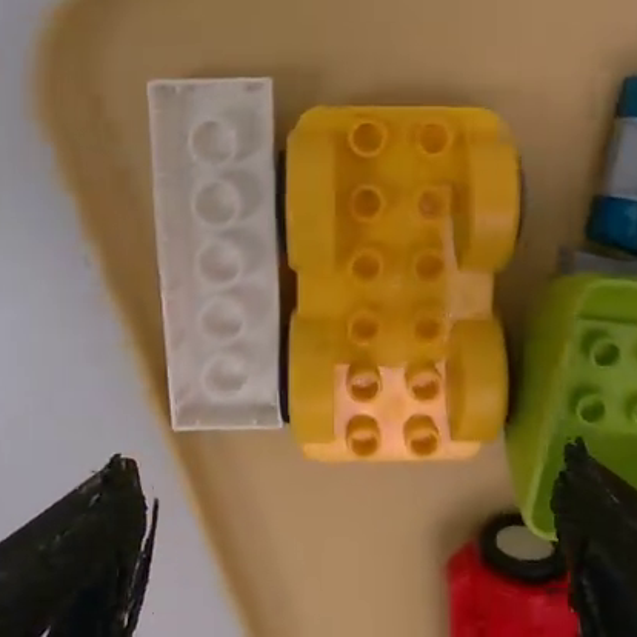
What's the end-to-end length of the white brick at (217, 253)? About 9.6cm.
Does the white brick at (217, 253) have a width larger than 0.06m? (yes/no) No.
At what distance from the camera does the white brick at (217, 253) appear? About 16.3cm.
